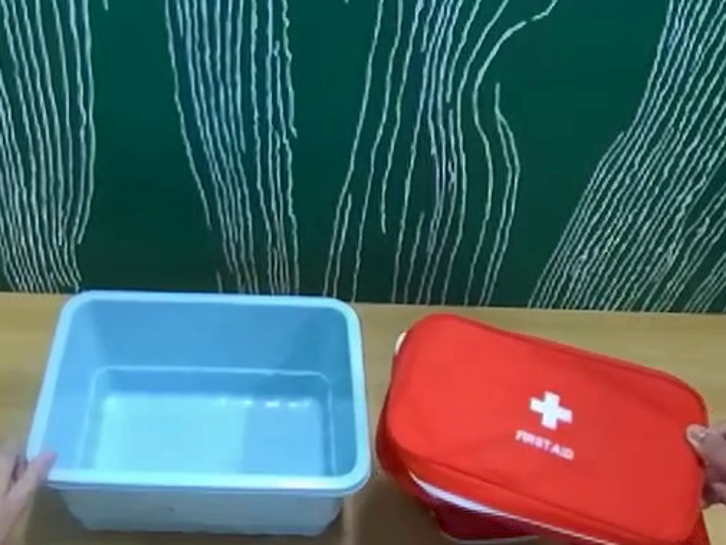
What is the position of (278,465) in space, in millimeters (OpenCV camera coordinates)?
(-89, 202, 777)

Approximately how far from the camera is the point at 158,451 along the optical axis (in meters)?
0.77

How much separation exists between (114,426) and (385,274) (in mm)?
368

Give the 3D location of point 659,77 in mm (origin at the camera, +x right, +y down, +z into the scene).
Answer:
(273, -179, 771)

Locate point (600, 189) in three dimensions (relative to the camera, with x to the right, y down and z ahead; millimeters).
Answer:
(251, -87, 869)

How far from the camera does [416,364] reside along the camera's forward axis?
2.011 feet

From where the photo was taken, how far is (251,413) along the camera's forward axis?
82.5 centimetres

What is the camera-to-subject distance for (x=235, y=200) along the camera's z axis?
0.83 metres

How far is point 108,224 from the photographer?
33.15 inches

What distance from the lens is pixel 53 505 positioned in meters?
0.71

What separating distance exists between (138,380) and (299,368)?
0.583 feet

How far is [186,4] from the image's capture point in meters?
0.67

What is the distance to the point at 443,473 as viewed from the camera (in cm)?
57.2

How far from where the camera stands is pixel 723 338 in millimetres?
975
